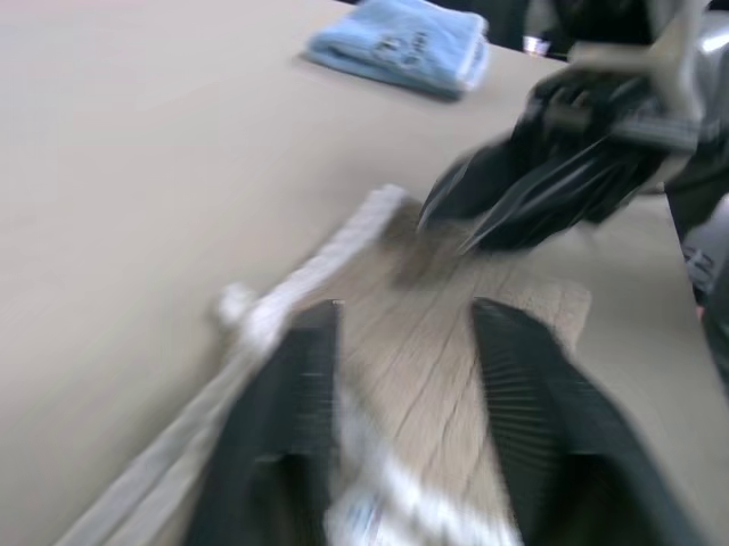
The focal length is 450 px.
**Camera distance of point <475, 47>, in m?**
0.433

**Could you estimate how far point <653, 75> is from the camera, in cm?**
16.3

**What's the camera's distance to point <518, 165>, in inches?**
7.6

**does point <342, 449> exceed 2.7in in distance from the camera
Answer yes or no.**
yes

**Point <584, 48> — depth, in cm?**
17.3

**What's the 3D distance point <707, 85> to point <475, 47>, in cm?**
30.0

